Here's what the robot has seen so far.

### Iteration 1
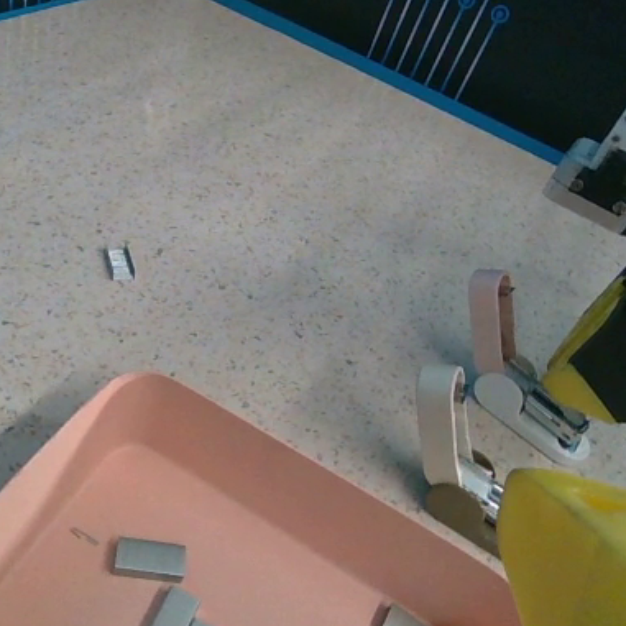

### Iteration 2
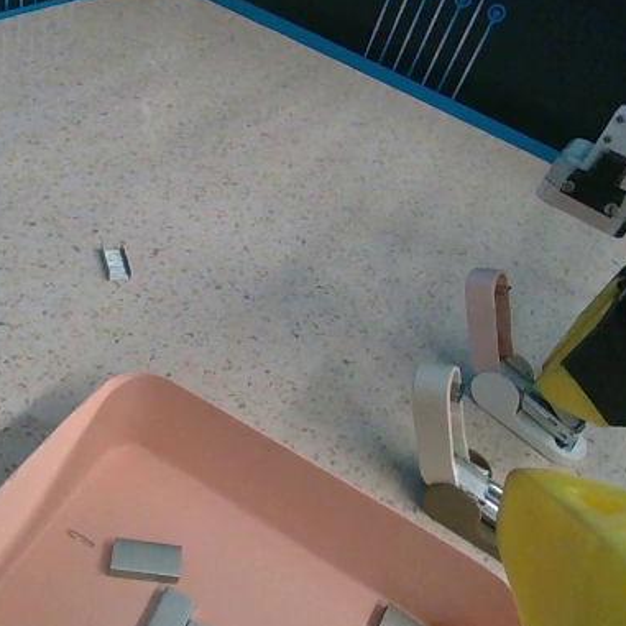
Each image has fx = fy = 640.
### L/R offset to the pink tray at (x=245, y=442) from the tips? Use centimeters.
Right by 0.3 cm.

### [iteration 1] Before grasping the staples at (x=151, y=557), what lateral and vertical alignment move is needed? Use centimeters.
Left by 3.2 cm, then down by 13.6 cm.

